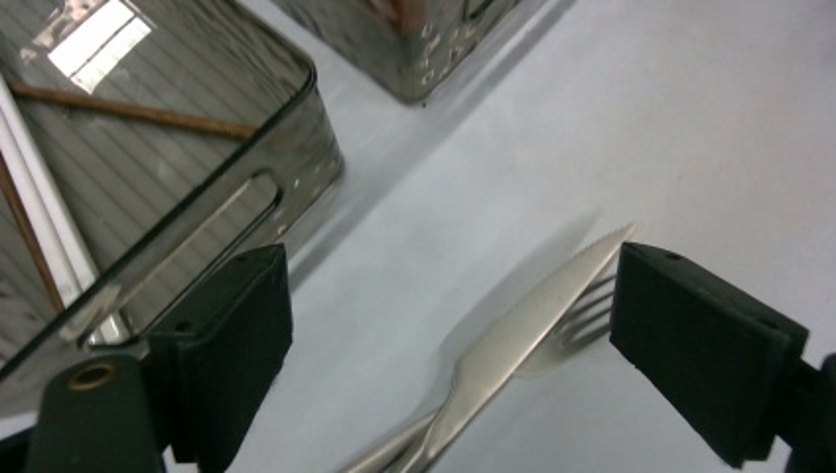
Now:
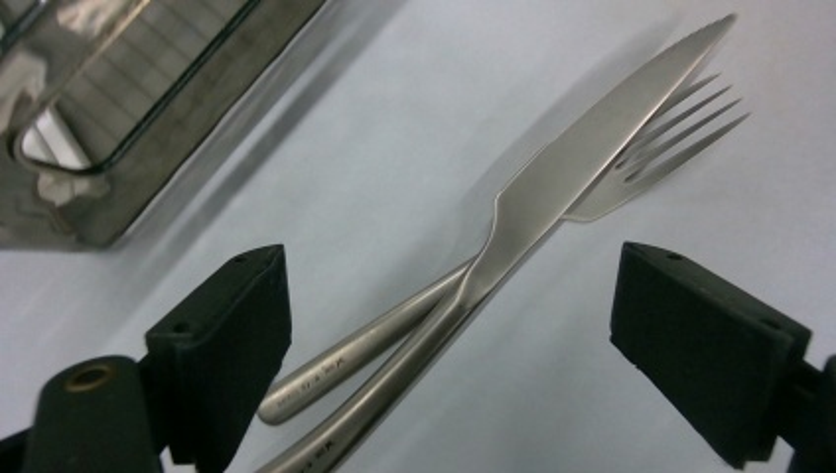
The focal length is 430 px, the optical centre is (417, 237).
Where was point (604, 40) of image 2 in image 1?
[543, 227]
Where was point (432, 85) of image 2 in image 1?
[407, 260]
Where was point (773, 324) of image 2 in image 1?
on the gripper
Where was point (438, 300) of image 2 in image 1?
[409, 445]
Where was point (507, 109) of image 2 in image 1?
[467, 281]
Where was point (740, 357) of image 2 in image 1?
on the gripper
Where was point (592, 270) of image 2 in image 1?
[537, 419]
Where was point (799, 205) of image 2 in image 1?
hidden
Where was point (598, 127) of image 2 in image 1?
[535, 306]
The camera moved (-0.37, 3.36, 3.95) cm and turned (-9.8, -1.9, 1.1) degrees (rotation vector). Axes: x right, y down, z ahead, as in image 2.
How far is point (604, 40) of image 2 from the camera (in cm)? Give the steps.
In image 1: (543, 227)
Lens distortion: small
Without the rotation = (543, 227) rotated by (9.8, 1.9, -1.1) degrees = (560, 149)
Shift in y = 149 − 40 = 109 px
Pixels from centre = 149 − 237 = -88 px
Depth = (focal length × move down − pixels from centre × move ahead) ÷ shift = (430 × 3.36 − (-88) × 3.95) ÷ 109 = (1444.8 − (-347.6)) ÷ 109 = 1792.4 ÷ 109 = 16.4 cm
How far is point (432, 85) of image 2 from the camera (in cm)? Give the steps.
In image 1: (407, 260)
Lens distortion: small
Without the rotation = (407, 260) rotated by (9.8, 1.9, -1.1) degrees = (421, 186)
Shift in y = 186 − 85 = 101 px
Pixels from centre = 186 − 237 = -51 px
Depth = (focal length × move down − pixels from centre × move ahead) ÷ shift = (430 × 3.36 − (-51) × 3.95) ÷ 101 = (1444.8 − (-201.45)) ÷ 101 = 1646.25 ÷ 101 = 16.3 cm
